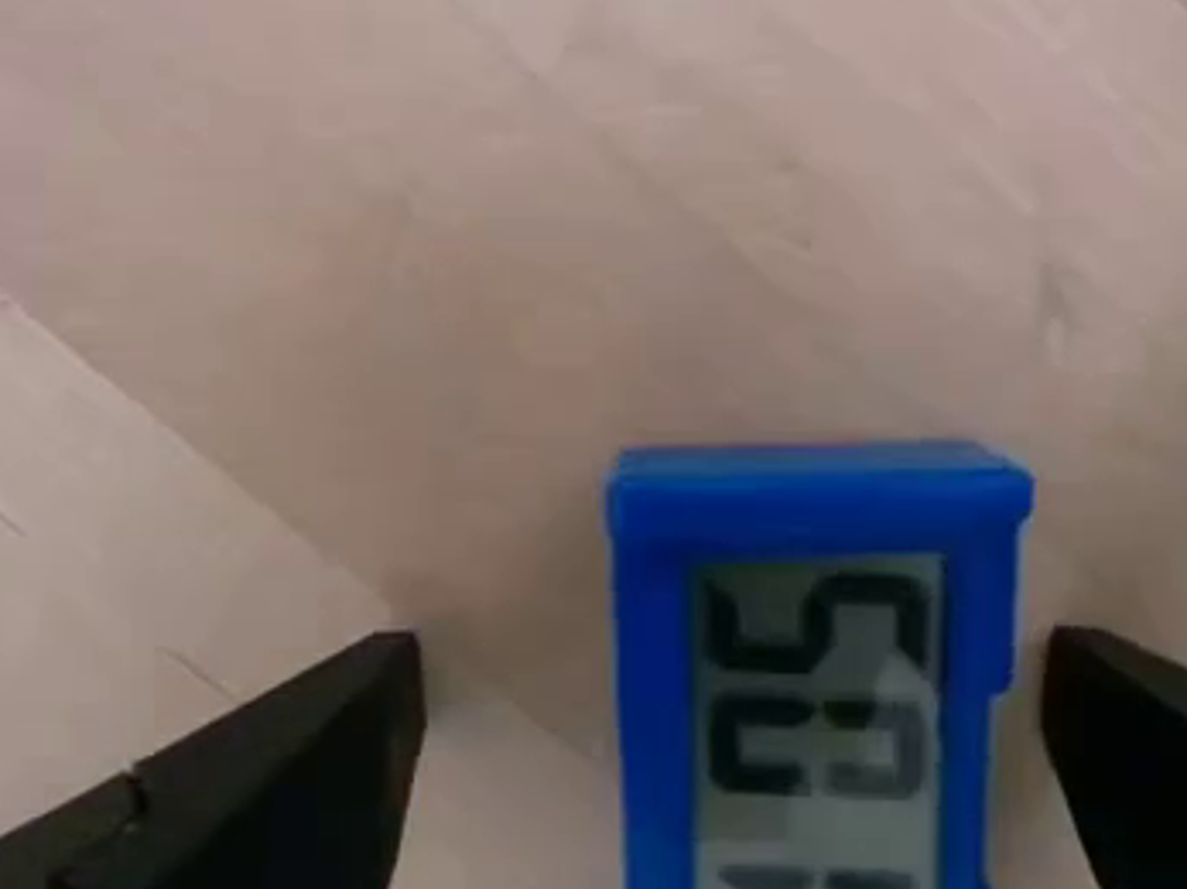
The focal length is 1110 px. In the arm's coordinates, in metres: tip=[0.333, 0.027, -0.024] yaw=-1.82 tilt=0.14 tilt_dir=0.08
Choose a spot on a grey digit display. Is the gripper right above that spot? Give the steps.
Grey digit display: pixel (819, 750)
Where the gripper would land: (749, 674)
Gap right in the image ≈ 0.004 m
Gap up in the image ≈ 0.003 m
Image right, in the arm's axes = (cos(yaw), sin(yaw)) = (cos(-1.82), sin(-1.82)) = (-0.247, -0.969)
Image up, in the arm's axes = (-sin(yaw), cos(yaw)) = (0.969, -0.247)
Move = gap right × image right + gap up × image up = 0.004 × (-0.247, -0.969) + 0.003 × (0.969, -0.247) = (0.002, -0.005) m
New position = tip + move = (0.333, 0.027) + (0.002, -0.005) = (0.335, 0.022) m
Length of the move = √(0.002² + (-0.005)²) = 0.005 m
Lined up (within 0.02 m)? 0.005 < 0.02, so yes
